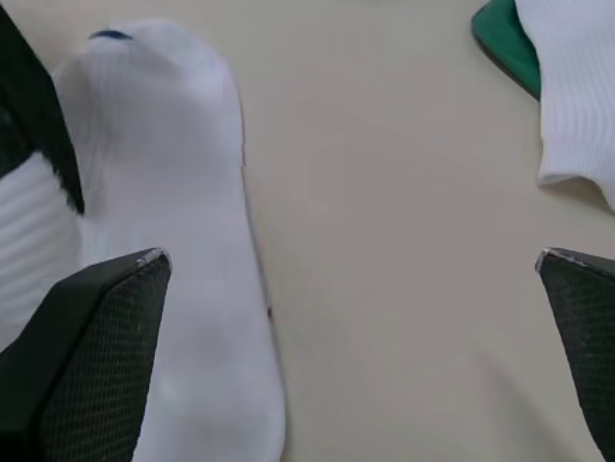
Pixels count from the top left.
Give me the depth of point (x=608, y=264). 88 mm.
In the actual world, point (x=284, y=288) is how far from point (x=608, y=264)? 100 mm.
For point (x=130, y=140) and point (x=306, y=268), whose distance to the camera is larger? Point (x=130, y=140).
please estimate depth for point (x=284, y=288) 171 mm.
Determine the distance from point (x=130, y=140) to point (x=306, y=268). 84 mm.
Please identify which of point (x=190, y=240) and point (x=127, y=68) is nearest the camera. Point (x=190, y=240).
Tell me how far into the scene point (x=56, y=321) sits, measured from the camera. 69 mm.
